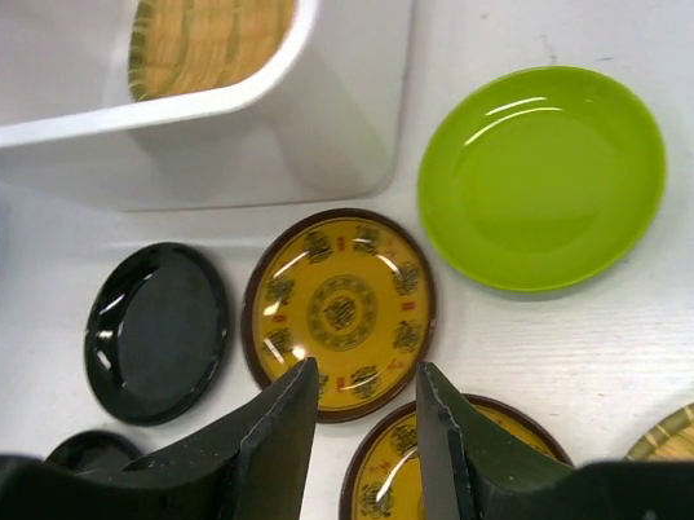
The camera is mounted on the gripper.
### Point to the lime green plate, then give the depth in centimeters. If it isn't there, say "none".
(542, 175), 32.5 cm

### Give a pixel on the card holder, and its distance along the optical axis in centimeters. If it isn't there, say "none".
none

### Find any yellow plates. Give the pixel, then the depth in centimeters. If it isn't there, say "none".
(337, 314), 36.2 cm

